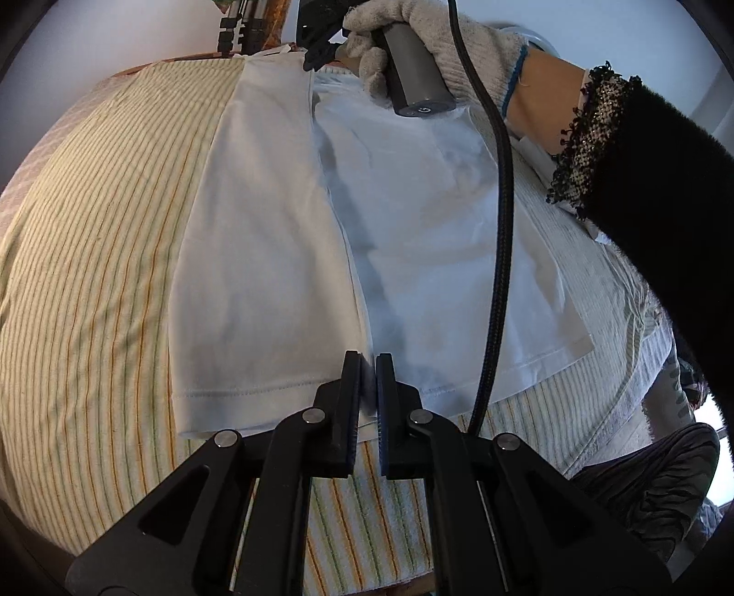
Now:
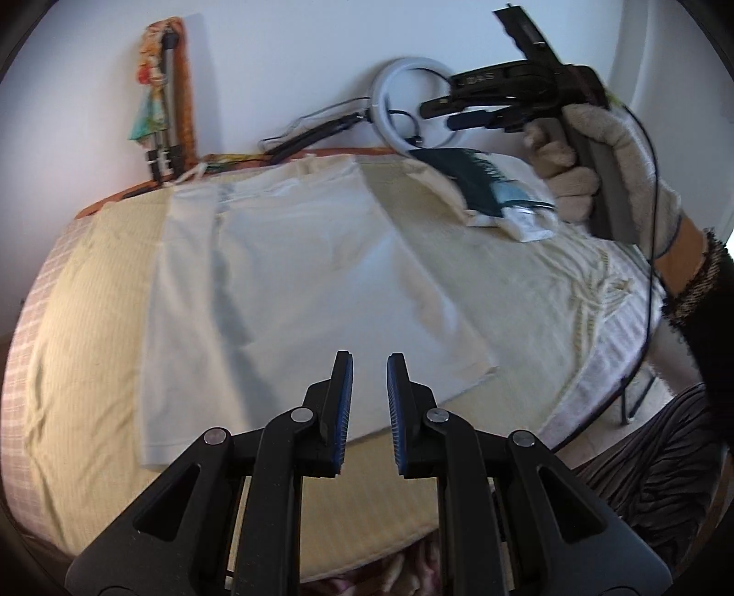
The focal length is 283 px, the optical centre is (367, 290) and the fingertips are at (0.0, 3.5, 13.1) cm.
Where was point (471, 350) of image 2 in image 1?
[577, 326]
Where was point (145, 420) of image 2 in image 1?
[183, 343]
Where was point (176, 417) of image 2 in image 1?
[248, 346]
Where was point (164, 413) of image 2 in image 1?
[225, 336]
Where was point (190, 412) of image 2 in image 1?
[273, 338]
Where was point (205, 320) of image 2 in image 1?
[311, 201]
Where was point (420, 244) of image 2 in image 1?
[527, 205]
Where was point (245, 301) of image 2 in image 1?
[364, 197]
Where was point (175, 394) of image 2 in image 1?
[249, 305]
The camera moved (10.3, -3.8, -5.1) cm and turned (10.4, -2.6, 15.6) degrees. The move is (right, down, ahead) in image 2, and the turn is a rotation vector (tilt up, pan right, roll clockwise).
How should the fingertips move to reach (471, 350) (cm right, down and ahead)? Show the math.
Same point in image 1: (577, 326)
Lens distortion: too large to triangulate
Depth by eye: about 23.8 cm
Right of the camera: about 9.3 cm
Down from the camera: about 5.4 cm
Offset = (right, down, depth) - fingertips = (9.3, 5.4, 23.8) - (0.0, 3.5, 13.1) = (9.3, 1.9, 10.7) cm
Between the fingers? no
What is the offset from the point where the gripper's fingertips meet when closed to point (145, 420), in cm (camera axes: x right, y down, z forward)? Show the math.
Same point in image 1: (183, 343)
Lens distortion: too large to triangulate
Depth by eye: about 14.1 cm
Right of the camera: about -16.2 cm
Down from the camera: about 9.5 cm
Offset = (right, down, depth) - fingertips = (-16.2, 9.5, 14.1) - (0.0, 3.5, 13.1) = (-16.2, 6.0, 1.0) cm
Between the fingers? no
